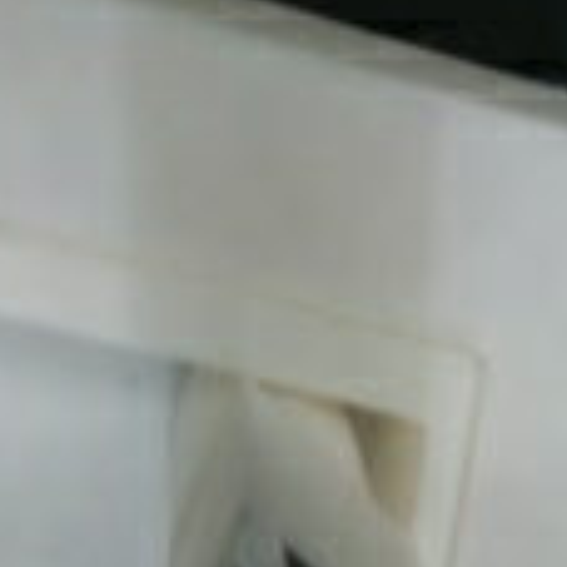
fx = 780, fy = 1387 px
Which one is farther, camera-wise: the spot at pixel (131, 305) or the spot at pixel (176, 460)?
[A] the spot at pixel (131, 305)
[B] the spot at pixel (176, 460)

[B] the spot at pixel (176, 460)

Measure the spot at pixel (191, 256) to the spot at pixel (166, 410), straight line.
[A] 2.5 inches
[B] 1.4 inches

[B] 1.4 inches

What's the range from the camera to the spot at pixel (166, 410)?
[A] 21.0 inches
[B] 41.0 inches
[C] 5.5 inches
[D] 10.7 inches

[C] 5.5 inches

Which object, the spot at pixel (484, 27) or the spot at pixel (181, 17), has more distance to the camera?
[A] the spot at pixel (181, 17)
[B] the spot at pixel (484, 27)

[B] the spot at pixel (484, 27)

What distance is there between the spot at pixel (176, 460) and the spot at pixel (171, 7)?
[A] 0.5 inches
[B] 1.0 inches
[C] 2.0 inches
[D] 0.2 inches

[C] 2.0 inches

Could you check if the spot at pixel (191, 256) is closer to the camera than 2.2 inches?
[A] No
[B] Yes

[A] No

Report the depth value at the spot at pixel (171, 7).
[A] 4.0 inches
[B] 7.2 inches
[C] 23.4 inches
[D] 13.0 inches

[A] 4.0 inches

